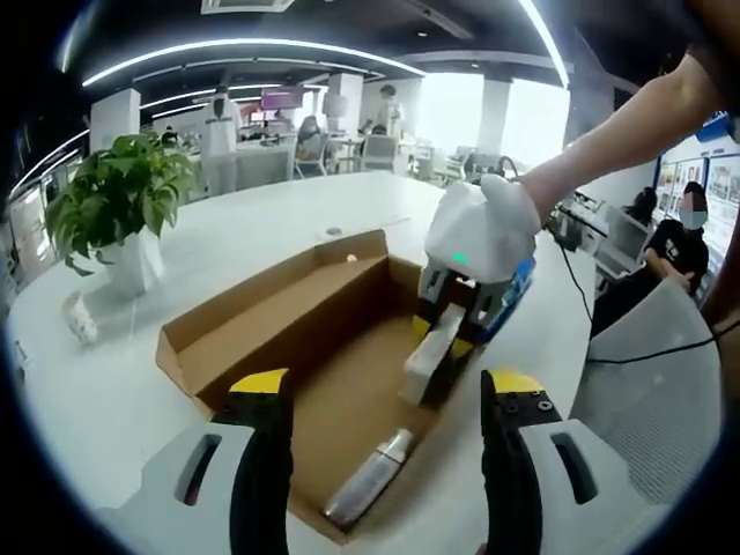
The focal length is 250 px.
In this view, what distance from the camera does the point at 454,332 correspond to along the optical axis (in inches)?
9.98

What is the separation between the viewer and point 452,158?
3995 mm

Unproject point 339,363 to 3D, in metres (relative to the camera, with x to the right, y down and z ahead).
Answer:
(-0.050, 0.115, 0.278)

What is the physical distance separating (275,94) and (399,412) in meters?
3.525

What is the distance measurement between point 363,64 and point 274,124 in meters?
3.452

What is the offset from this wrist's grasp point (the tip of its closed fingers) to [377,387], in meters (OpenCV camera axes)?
(-0.001, 0.085, 0.131)

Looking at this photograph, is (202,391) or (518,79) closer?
(202,391)

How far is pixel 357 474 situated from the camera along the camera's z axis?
14.9 cm

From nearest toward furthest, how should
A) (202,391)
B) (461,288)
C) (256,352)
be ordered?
(202,391), (256,352), (461,288)

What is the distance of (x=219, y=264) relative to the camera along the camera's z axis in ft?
1.394

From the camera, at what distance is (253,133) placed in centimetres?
407.1

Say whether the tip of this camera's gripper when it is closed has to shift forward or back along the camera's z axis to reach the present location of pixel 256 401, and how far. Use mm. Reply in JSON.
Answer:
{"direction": "back", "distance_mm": 50}

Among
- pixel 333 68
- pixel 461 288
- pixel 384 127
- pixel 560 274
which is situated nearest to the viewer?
pixel 461 288

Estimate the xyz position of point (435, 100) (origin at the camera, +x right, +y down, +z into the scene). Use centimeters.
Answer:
(122.4, -377.0, 445.4)

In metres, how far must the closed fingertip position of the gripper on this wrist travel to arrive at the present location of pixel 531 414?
0.083

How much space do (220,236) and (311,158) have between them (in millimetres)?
2467

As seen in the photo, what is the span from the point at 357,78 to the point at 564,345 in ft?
23.203

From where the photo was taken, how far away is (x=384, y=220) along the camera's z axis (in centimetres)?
67.5

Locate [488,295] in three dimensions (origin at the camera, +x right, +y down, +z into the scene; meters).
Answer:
(0.099, 0.025, 0.210)

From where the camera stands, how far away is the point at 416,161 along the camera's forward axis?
417.9 centimetres

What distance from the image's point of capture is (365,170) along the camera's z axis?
3015 mm

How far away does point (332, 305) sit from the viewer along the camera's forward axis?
264 millimetres

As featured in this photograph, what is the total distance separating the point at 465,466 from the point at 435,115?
18.866 feet

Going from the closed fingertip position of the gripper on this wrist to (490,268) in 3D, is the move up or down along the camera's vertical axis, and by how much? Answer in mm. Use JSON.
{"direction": "up", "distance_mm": 50}

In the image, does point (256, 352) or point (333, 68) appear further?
point (333, 68)

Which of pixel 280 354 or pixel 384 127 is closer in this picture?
pixel 280 354

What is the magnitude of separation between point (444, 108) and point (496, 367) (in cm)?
560.1
